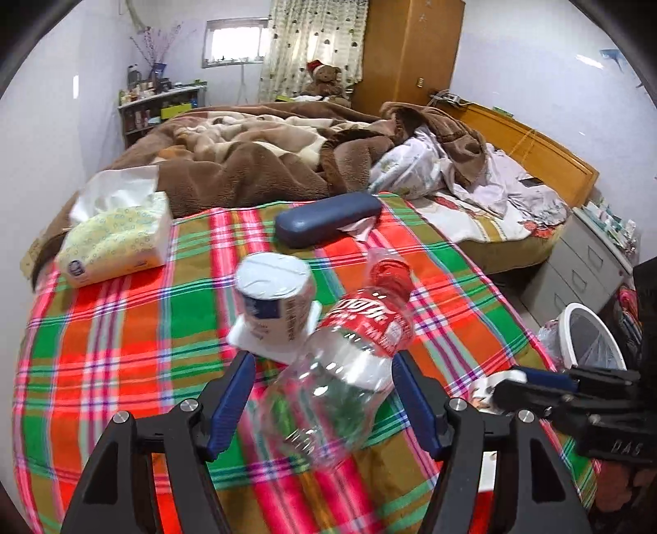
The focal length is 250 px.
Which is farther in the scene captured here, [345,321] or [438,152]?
[438,152]

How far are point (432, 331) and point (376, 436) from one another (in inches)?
4.19

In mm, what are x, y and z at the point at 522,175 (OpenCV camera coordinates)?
(1030, -591, 921)

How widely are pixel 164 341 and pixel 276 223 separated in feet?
0.523

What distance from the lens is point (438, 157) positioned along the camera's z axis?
72.2cm

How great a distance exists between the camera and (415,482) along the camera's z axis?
0.393 ft

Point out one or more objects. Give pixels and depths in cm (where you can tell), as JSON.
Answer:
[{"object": "plaid bedspread", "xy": [123, 349], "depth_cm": 15.3}, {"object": "white cup", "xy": [273, 300], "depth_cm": 14.0}, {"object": "clear plastic bottle", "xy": [349, 370]}, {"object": "white bin", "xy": [587, 333]}]

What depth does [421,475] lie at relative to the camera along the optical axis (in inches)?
4.84

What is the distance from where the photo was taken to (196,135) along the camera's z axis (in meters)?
0.543

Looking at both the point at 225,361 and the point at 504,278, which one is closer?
the point at 225,361

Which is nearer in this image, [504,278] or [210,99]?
[504,278]

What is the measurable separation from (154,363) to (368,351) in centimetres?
15.6

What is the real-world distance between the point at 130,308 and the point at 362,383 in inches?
8.19

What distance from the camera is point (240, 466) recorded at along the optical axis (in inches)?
4.63

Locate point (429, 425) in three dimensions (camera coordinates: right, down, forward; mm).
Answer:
(33, 44, 68)

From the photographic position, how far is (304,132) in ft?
2.062

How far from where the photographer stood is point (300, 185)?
42.0 centimetres

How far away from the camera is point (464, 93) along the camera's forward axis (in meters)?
1.334
